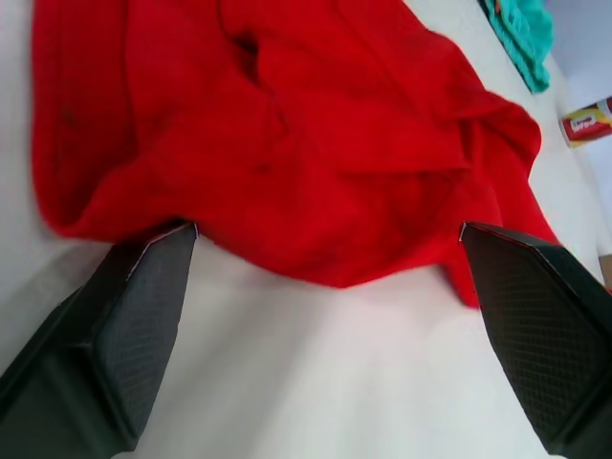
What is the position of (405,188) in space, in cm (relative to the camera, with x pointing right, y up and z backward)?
(4.3, 1.6, -16.1)

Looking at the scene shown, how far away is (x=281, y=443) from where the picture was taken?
99 mm

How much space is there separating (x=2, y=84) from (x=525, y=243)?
113 mm

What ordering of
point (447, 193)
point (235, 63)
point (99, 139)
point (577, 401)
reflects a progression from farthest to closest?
point (447, 193)
point (235, 63)
point (99, 139)
point (577, 401)

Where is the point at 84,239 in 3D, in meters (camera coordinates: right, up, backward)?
(-0.047, -0.003, -0.079)

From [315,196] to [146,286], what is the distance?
0.063m

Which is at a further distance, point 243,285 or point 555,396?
point 243,285

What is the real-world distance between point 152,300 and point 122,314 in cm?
1.0

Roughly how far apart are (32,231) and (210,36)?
78 millimetres

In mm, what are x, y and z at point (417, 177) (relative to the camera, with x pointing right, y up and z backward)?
(50, 22, -168)

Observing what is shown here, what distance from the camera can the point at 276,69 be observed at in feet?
0.418

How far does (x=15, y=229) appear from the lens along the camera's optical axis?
0.073 m

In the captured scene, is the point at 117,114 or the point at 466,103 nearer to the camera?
the point at 117,114

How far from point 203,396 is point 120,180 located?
5.3 cm

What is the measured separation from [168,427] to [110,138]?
0.220ft

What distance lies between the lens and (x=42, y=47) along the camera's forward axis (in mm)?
86

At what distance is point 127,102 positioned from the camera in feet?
0.299

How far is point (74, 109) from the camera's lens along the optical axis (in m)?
0.086

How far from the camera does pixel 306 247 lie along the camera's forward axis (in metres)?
0.118

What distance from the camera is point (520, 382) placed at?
0.241 feet

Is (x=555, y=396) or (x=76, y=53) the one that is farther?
(x=76, y=53)

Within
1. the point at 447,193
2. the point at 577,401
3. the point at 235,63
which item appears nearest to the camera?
the point at 577,401

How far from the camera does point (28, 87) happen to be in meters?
0.081
